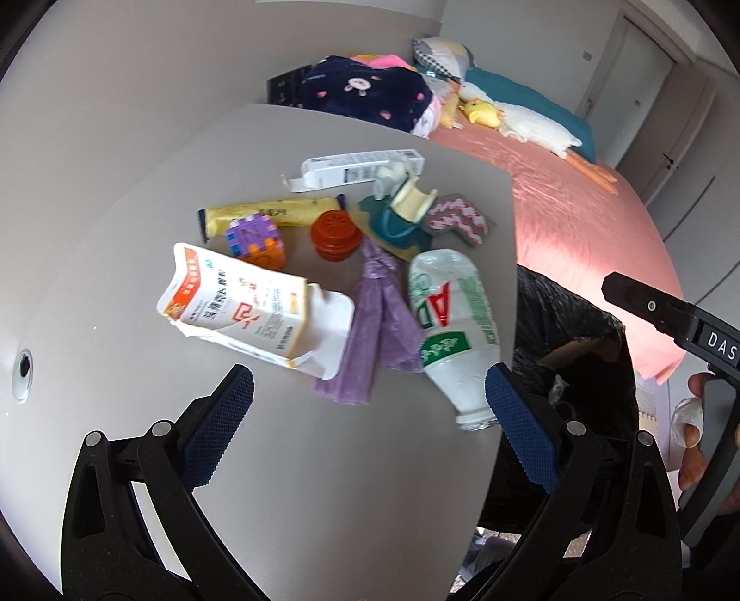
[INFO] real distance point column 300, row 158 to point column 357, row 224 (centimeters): 17.3
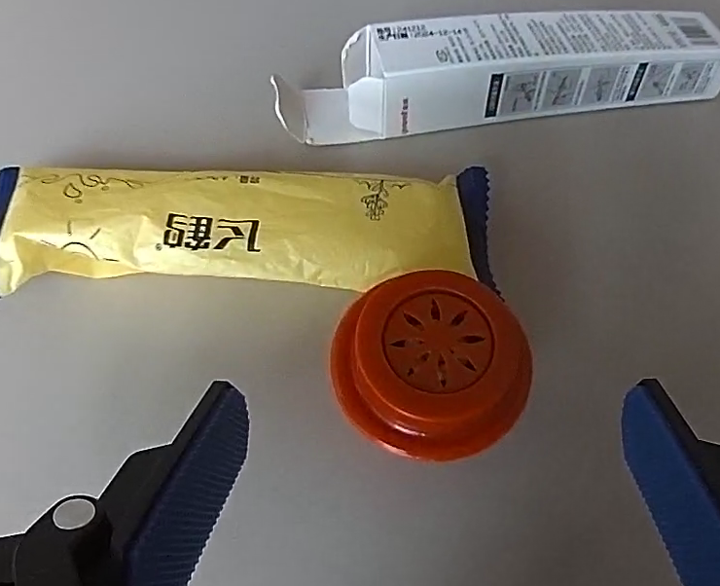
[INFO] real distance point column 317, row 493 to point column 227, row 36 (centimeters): 17.2
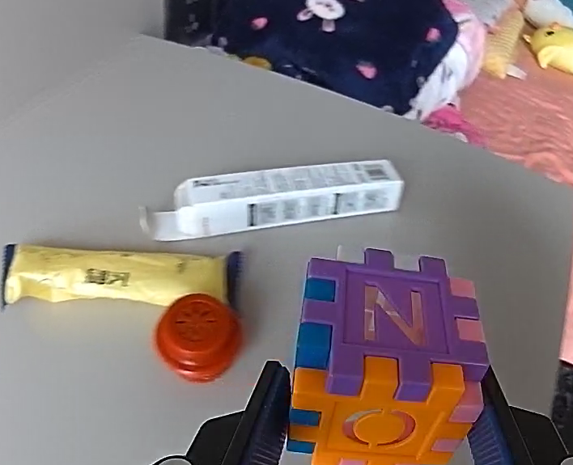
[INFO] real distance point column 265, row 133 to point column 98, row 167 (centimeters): 13.6
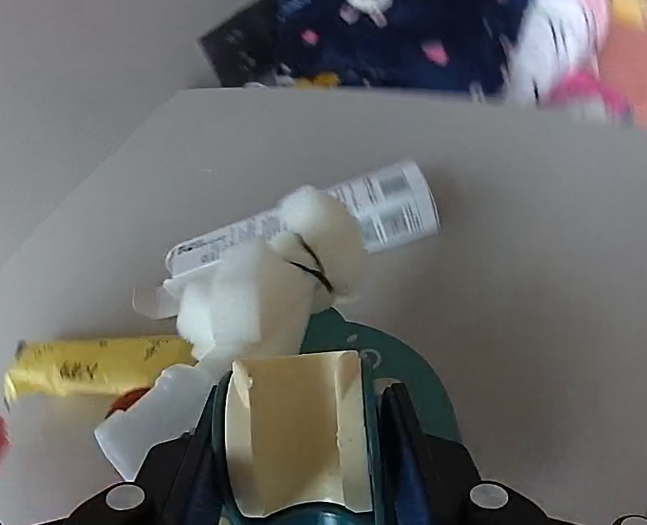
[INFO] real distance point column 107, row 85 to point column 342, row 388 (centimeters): 45.5
